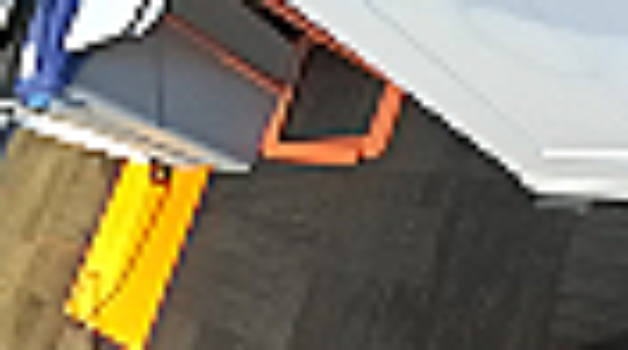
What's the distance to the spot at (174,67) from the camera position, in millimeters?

That's 1602 mm.

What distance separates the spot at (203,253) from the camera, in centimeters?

About 195.7 cm.

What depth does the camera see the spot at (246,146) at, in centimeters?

176.8 cm.

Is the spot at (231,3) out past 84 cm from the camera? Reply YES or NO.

YES

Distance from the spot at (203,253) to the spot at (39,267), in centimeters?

Roughly 115.8 cm in a straight line.

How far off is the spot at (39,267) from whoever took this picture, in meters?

I'd say 2.734 m.

